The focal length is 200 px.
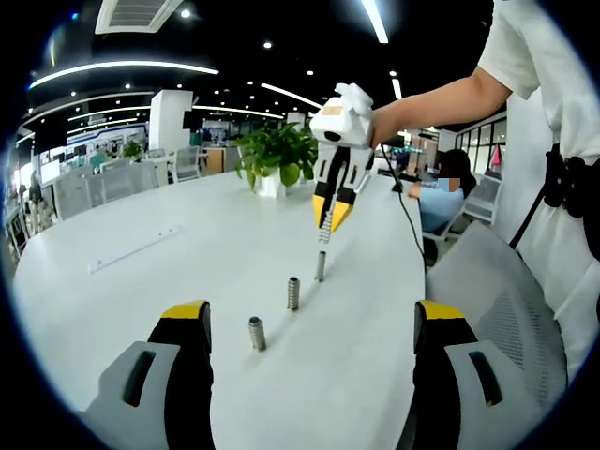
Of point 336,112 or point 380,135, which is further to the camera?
point 380,135

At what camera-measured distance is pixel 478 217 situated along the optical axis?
5.420ft

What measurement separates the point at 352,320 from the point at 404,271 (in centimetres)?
18.7

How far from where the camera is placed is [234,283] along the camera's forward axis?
310 mm

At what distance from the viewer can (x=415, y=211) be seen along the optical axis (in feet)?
2.622

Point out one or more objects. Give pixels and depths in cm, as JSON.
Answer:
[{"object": "pins", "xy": [256, 333], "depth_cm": 18.4}]

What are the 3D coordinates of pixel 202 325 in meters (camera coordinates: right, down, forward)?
(-0.050, 0.050, 0.074)

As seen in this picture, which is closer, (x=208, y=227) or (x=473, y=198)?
(x=208, y=227)

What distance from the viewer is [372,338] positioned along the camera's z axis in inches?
8.96

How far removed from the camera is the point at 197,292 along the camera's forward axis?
274 millimetres

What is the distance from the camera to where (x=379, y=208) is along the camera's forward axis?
76.7cm

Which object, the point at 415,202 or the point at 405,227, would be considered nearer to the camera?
the point at 405,227

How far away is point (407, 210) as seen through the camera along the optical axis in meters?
0.795

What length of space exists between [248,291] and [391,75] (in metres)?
4.853

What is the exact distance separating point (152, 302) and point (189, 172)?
10.038 feet

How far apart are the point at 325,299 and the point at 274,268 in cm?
11.7

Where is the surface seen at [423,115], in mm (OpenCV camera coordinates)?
(180, -163, 242)

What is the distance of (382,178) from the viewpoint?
5.010ft
